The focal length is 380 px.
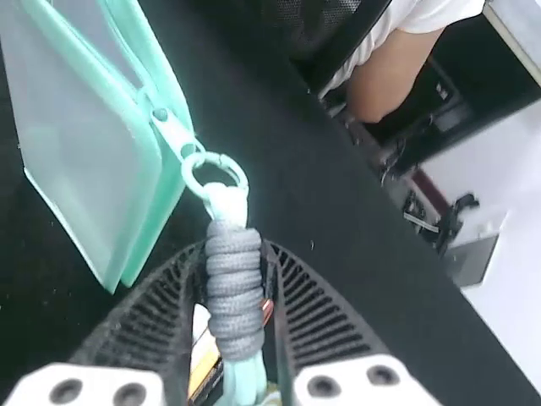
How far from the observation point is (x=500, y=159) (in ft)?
5.320

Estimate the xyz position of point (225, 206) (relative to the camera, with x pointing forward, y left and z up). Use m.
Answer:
(0.127, 0.013, -0.003)

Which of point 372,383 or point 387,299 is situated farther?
point 387,299

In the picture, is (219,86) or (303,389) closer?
(303,389)

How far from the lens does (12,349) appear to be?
255 mm

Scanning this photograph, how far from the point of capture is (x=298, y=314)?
9.7 centimetres

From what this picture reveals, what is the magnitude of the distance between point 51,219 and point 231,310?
0.241 meters

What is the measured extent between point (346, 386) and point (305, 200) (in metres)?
0.363

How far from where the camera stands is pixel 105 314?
0.291m

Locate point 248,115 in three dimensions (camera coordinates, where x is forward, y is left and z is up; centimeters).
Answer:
(44.8, 1.9, 9.5)

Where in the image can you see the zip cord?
(234, 292)

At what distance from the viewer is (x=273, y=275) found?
119 millimetres

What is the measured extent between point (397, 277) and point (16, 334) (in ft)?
1.244

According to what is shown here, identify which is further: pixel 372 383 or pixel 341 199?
pixel 341 199

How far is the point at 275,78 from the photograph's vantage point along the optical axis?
498 millimetres

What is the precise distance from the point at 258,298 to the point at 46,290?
22.5cm

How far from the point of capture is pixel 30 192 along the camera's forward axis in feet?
0.982

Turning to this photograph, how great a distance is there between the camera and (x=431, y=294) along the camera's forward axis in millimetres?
471
